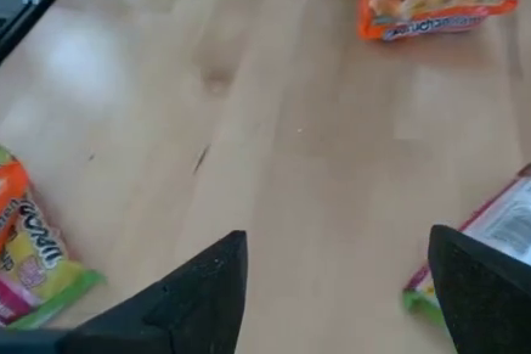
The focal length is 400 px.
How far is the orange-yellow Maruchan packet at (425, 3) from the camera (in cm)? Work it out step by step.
Actual size ≈ 13.6 cm
Edges: (359, 3), (515, 3)
Size in pixels = 515 − 359 = 156 px
Depth = focal length × actual size ÷ size in pixels = 400 × 13.6 ÷ 156 = 34.9 cm
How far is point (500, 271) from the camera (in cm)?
7.7
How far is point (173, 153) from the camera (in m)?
0.306
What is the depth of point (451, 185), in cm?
27.9
